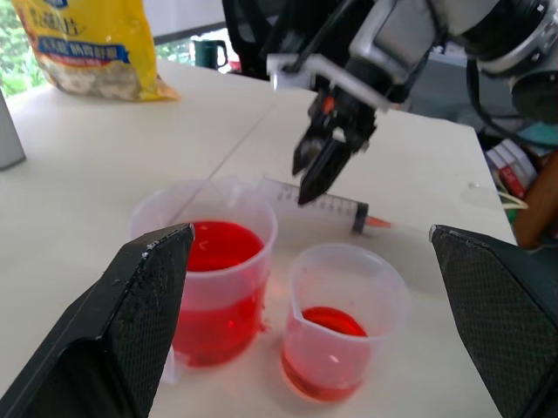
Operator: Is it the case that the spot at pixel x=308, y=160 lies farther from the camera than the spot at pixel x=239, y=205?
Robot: Yes.
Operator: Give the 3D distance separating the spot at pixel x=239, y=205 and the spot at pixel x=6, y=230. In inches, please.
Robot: The distance is about 9.3 in.
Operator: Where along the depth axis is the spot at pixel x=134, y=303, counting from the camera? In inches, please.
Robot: Estimated at 2.5 in.
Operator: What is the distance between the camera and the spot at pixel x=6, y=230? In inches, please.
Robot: Close to 12.4 in.
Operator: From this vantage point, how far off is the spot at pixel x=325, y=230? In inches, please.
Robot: 14.4 in.
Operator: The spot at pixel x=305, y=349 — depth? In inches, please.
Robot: I'd estimate 8.1 in.
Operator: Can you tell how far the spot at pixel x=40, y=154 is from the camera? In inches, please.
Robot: Somewhere near 16.2 in.
